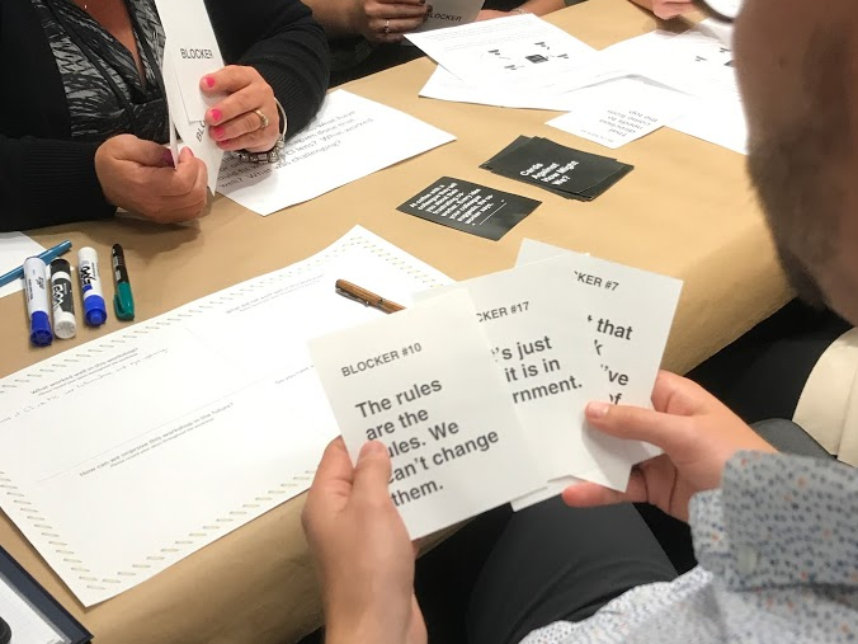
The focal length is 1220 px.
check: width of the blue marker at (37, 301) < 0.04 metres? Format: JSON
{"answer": true}
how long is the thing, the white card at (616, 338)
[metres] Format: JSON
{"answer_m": 0.159}
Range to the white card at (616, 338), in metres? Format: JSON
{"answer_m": 0.865}
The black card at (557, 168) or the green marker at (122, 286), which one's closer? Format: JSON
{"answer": "green marker"}
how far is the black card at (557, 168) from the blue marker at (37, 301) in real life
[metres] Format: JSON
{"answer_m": 0.487}
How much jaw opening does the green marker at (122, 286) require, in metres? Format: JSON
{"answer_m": 0.014}
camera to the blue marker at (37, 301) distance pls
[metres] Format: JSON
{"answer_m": 0.976}
